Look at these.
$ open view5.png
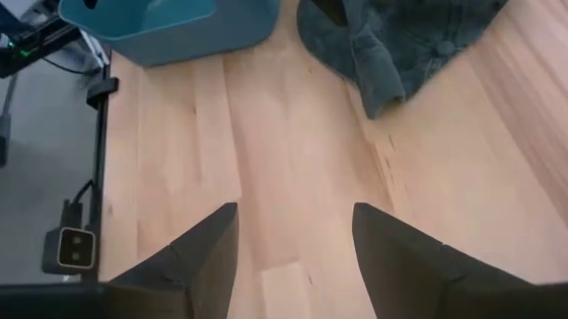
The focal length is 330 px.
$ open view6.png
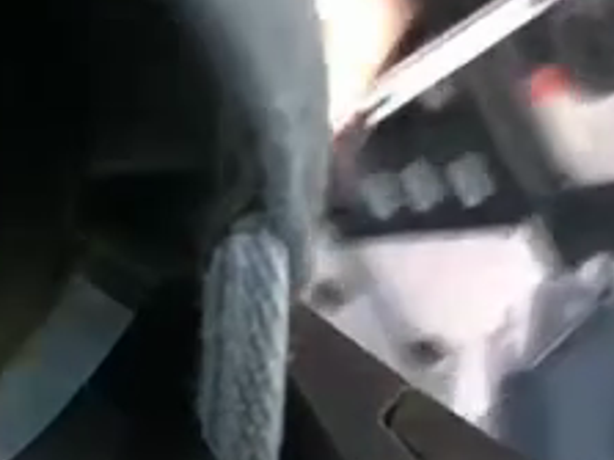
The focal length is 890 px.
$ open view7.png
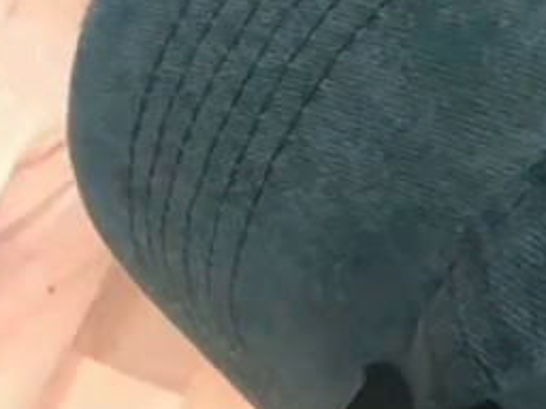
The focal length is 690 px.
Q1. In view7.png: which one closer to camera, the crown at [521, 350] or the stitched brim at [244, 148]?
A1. The crown.

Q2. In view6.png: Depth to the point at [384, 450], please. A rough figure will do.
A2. 3 in.

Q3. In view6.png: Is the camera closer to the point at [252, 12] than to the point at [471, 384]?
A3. Yes.

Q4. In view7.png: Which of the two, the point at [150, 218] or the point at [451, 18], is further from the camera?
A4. The point at [150, 218].

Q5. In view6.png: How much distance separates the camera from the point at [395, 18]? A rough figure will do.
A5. 27 in.

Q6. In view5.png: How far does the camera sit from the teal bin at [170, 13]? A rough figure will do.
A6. 20 in.

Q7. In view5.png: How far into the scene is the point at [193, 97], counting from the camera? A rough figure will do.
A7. 17 in.

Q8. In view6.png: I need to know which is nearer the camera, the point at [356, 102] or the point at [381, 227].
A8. The point at [356, 102].

